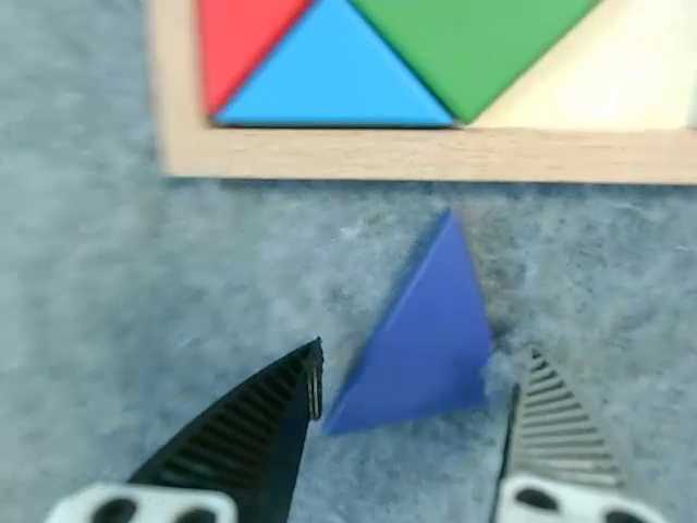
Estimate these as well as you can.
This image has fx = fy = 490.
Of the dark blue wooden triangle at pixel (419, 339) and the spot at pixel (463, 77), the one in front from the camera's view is the spot at pixel (463, 77).
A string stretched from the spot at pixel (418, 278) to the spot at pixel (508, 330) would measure three centimetres.
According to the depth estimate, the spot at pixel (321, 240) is twelve centimetres from the camera.
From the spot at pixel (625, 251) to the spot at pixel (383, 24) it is seven centimetres.
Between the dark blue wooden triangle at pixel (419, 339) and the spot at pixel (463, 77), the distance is six centimetres.
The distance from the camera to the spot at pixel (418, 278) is twelve centimetres.
